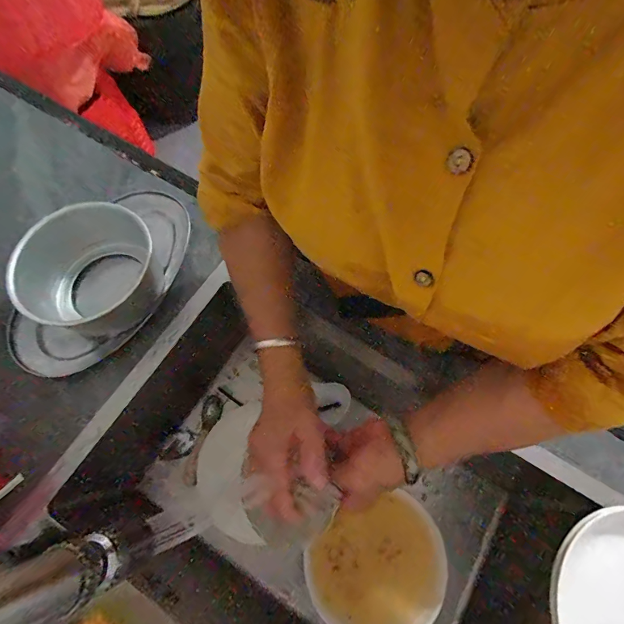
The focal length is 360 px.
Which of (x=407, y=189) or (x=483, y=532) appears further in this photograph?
(x=483, y=532)

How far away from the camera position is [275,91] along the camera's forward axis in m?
0.22

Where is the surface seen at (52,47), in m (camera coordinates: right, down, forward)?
(-0.631, -0.644, 0.880)

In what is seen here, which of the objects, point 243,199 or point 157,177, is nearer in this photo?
point 243,199

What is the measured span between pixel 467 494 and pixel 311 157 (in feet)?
1.96

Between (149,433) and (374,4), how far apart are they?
0.58m

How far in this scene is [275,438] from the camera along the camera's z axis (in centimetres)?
35.9

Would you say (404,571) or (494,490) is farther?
(494,490)

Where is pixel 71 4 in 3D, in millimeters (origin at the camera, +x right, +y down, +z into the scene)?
(-664, -849, 999)

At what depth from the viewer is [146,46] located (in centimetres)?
119.8

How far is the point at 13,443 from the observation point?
0.41 metres

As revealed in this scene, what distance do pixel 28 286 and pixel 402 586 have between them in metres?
0.64

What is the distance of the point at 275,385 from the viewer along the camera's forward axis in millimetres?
371

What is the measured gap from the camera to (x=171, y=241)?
51.1cm

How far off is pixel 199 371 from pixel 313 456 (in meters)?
0.32

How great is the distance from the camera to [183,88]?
1.36 meters

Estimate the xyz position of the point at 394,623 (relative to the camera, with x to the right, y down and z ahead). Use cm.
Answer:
(11.0, 41.6, 48.3)

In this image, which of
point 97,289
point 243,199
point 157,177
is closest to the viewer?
point 243,199

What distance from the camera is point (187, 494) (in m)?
0.57

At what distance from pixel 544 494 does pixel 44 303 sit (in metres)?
0.74

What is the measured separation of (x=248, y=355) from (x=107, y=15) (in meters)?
1.21

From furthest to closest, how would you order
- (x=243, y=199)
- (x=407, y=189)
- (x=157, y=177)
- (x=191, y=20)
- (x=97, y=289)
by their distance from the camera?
(x=191, y=20) → (x=157, y=177) → (x=97, y=289) → (x=243, y=199) → (x=407, y=189)

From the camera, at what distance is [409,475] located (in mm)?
350
